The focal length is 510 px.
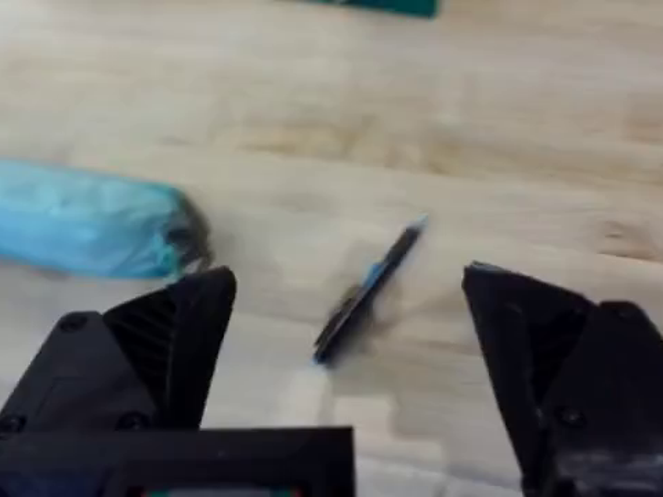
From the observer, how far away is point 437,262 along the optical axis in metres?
0.389

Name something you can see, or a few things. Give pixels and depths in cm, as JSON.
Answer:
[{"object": "bag", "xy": [50, 218], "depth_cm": 34.7}, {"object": "dark pen", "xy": [368, 290], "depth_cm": 38.5}]

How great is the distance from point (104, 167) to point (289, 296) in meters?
0.200

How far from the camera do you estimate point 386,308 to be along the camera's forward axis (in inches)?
15.34

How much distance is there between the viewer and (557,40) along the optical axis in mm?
401

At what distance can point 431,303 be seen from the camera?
38.5 centimetres

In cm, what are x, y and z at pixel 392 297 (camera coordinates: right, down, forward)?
(4.8, 3.8, 39.0)

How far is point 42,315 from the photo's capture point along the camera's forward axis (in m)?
0.433

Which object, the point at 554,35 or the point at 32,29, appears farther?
the point at 32,29

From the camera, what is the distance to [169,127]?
43.9cm

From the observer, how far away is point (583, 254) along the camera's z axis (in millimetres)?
373

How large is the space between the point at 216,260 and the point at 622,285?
1.025 ft

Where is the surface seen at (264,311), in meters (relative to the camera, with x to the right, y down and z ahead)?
(-0.053, 0.050, 0.404)

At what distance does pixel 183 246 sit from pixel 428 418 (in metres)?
0.229

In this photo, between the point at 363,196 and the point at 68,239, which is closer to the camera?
the point at 68,239

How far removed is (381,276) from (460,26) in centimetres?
21.9

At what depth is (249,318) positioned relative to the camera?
40.5 centimetres

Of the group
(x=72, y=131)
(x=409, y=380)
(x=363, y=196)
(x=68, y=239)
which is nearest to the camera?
(x=68, y=239)
